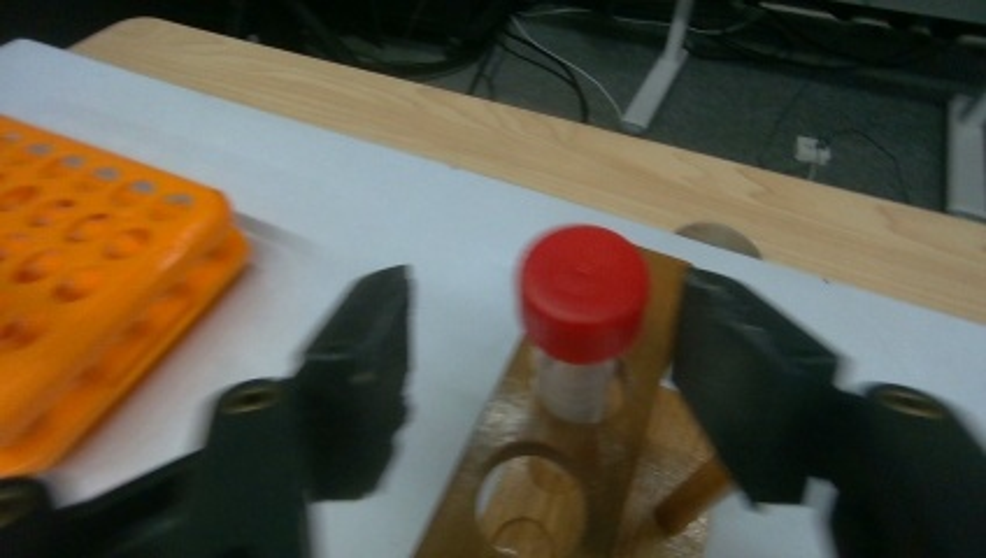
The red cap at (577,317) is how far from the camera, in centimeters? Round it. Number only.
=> 8
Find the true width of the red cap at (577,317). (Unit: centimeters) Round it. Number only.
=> 2
